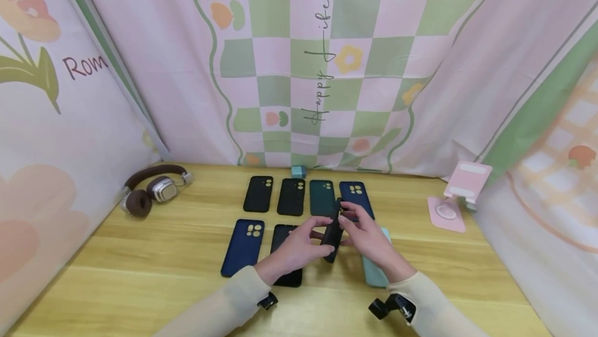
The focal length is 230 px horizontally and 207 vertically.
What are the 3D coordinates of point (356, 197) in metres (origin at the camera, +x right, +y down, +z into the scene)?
(0.173, 0.097, 0.697)

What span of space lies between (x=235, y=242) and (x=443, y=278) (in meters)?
0.480

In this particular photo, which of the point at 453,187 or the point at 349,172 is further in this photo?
the point at 349,172

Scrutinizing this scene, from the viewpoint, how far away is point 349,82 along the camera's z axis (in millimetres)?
521

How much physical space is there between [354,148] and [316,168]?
159mm

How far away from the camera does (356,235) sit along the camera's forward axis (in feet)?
1.403

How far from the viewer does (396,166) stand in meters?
0.731

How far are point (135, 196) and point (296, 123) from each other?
483 millimetres

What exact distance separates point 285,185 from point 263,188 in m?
0.069

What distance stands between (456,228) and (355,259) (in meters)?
0.299

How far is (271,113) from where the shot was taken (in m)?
0.621

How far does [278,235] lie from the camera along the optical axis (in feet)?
1.891

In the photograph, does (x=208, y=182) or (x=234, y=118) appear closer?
(x=234, y=118)

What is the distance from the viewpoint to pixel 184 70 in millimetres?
527

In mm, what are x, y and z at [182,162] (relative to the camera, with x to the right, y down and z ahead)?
(-420, -24, 795)

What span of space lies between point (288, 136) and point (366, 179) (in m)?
0.295

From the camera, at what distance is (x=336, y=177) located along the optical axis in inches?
29.33

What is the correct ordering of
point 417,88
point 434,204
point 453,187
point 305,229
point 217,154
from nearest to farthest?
1. point 305,229
2. point 417,88
3. point 453,187
4. point 434,204
5. point 217,154

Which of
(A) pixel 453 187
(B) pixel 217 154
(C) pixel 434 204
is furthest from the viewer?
(B) pixel 217 154

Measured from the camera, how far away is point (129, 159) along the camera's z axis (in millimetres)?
641

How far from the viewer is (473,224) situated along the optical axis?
63.7cm

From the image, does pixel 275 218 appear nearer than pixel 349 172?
Yes

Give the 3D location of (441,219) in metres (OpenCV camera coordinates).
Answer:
(0.385, 0.155, 0.639)
